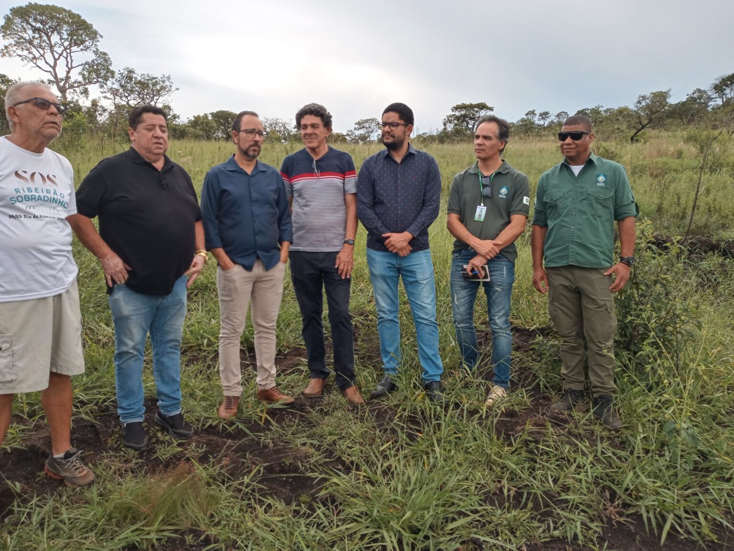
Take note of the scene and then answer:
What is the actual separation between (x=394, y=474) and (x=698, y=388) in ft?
7.67

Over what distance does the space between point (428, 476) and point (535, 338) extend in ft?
7.12

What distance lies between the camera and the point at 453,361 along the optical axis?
13.6ft

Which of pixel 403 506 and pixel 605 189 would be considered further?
pixel 605 189

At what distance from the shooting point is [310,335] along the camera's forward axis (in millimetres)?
3840

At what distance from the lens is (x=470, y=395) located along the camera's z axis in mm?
3660

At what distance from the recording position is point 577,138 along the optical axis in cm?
344

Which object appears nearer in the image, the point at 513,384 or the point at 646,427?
the point at 646,427

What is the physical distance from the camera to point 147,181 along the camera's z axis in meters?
3.00

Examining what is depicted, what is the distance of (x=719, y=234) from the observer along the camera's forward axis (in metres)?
7.53

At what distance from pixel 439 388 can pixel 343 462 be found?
1.00 meters

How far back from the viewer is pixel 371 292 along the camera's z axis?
18.8ft

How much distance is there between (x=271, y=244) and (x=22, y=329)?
1.51 meters

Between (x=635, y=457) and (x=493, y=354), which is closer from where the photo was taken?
(x=635, y=457)

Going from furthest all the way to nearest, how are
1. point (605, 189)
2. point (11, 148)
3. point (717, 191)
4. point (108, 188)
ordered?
point (717, 191) → point (605, 189) → point (108, 188) → point (11, 148)

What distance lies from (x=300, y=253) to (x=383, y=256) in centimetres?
61

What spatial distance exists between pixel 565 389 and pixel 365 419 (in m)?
1.50

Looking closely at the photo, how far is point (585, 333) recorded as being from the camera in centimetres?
354

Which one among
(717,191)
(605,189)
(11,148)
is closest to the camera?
(11,148)

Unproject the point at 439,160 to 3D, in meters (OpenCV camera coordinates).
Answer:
(1.97, -3.10, 13.62)

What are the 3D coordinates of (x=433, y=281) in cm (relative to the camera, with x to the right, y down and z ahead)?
(49, 4, 372)

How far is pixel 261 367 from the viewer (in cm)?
368

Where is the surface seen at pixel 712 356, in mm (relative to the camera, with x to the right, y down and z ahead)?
(2716, 637, 3971)
